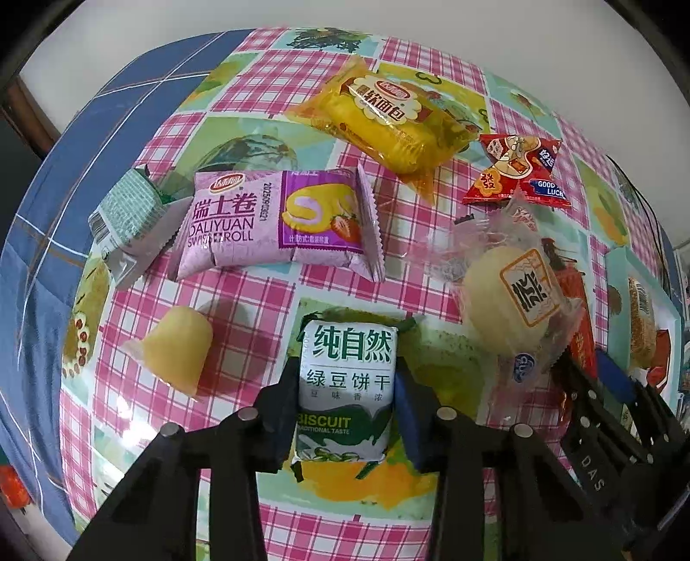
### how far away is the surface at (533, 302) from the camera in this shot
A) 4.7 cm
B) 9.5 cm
B

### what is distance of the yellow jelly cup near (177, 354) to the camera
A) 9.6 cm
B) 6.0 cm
A

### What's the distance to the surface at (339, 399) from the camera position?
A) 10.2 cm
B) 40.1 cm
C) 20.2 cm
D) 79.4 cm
A

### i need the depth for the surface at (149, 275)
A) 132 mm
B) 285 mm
A

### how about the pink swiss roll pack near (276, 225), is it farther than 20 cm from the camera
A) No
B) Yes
A

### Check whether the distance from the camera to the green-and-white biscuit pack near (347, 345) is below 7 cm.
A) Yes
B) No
B

